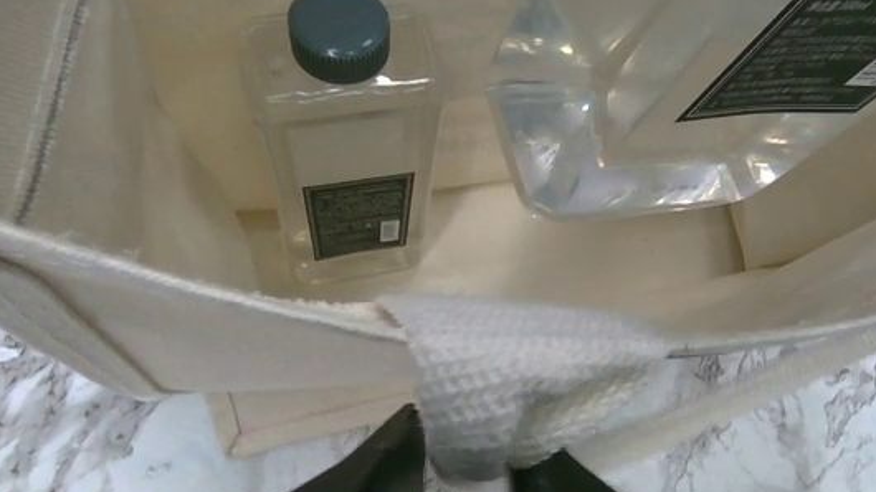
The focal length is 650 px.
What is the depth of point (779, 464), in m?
0.40
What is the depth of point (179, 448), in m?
0.34
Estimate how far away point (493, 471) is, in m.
0.10
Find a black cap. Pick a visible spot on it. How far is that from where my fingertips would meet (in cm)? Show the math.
Where the fingertips would meet: at (463, 417), depth ≈ 14.9 cm
Black cap: at (336, 22), depth ≈ 22.6 cm
Forward = object depth - fingertip depth = 22.6 - 14.9 = 7.7 cm
Right of the fingertips ≈ -4.9 cm
Down from the fingertips ≈ -12.9 cm
Total distance = √(forward² + right² + down²) = √(7.7² + (-4.9)² + (-12.9)²) = 15.8 cm
